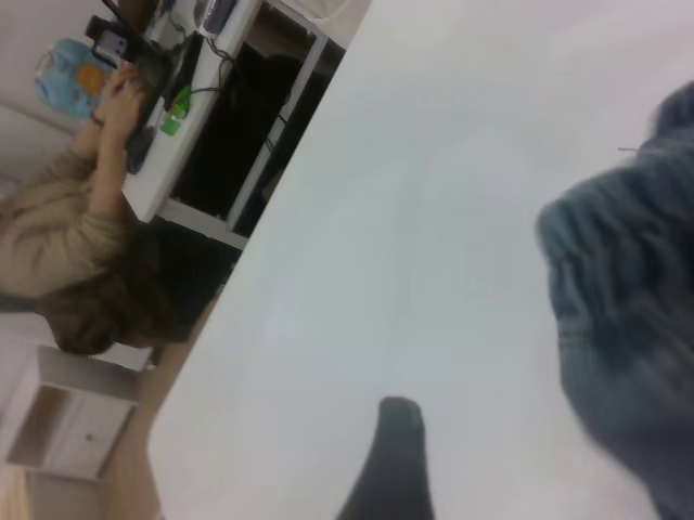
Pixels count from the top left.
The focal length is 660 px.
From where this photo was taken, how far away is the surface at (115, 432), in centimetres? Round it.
about 284 cm
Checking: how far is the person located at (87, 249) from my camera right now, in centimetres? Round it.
about 173 cm
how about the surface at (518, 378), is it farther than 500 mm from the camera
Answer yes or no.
no
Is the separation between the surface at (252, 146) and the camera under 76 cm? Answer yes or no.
no
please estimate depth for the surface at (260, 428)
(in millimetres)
about 498 mm
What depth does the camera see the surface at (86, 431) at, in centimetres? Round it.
about 279 cm
